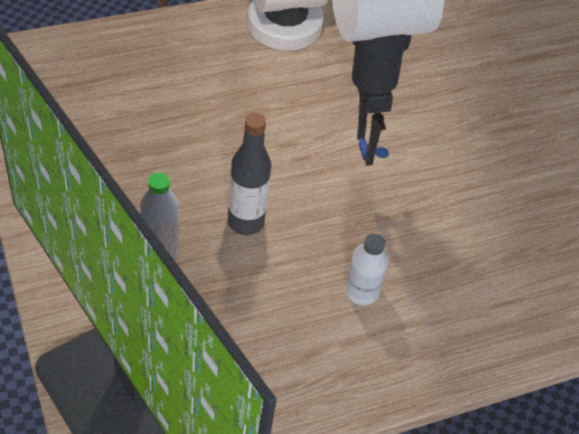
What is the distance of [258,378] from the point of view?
872mm

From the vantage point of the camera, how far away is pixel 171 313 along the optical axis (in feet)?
3.261

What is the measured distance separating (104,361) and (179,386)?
34.0cm

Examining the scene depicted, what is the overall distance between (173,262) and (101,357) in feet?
1.658

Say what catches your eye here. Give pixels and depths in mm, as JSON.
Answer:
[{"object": "bottle", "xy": [367, 270], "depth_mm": 1436}]

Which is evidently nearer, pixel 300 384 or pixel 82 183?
pixel 82 183

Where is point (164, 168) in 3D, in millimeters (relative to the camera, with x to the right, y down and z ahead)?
(-207, -80, 1636)

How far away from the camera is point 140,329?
1123mm

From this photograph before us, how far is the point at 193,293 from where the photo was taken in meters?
0.921

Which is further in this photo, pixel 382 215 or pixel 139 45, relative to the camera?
pixel 139 45

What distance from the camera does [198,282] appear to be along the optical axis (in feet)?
4.928

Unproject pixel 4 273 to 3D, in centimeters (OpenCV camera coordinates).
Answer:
(-70.2, 13.9, 243.7)

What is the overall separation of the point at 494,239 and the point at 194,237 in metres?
0.485

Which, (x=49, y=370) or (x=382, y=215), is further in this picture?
(x=382, y=215)

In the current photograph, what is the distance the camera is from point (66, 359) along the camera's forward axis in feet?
4.557

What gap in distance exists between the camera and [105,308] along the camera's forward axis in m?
1.225

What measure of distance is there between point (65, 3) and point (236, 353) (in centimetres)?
241.2

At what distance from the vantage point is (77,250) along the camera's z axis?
1224 millimetres
